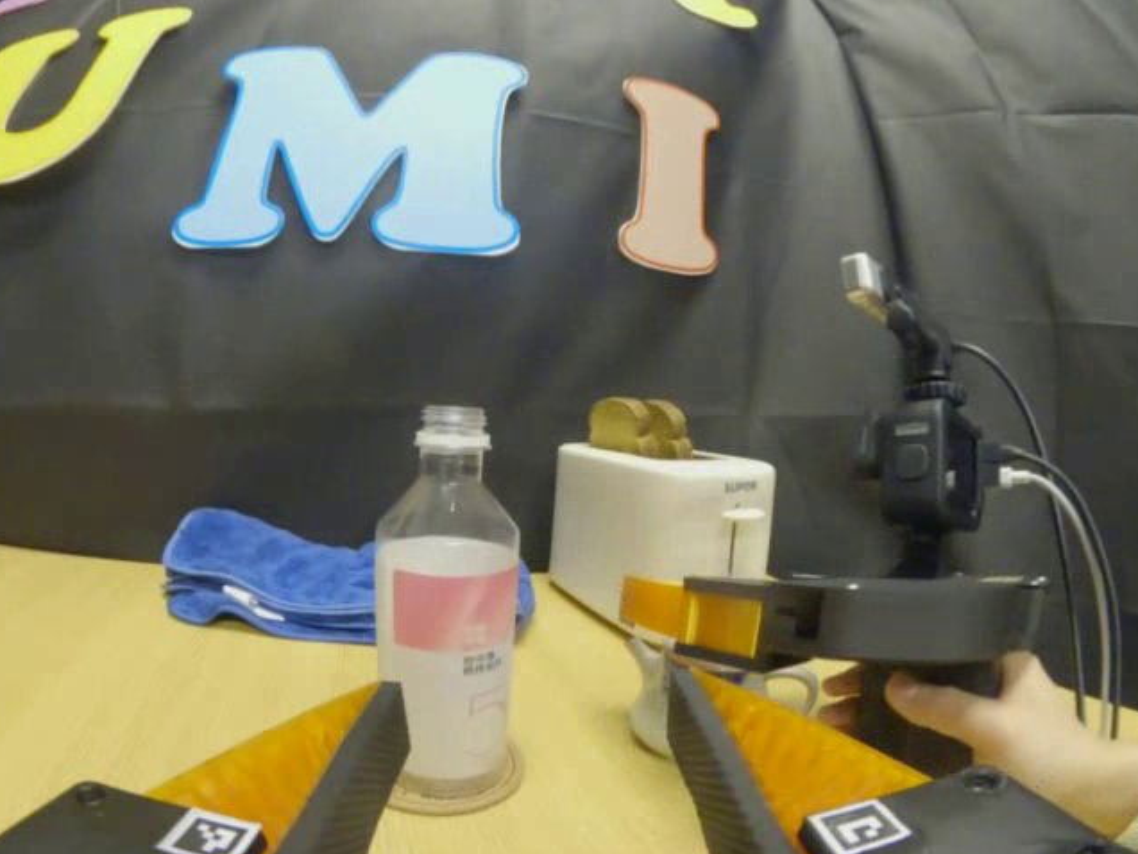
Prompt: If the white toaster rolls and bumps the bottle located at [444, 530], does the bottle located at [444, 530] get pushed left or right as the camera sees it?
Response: Left

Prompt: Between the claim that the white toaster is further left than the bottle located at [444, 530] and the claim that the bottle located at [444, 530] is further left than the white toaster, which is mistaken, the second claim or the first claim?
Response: The first claim

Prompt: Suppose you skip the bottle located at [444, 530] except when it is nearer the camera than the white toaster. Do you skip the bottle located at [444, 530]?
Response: No

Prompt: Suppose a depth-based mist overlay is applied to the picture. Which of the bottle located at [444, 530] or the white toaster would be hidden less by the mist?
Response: The bottle

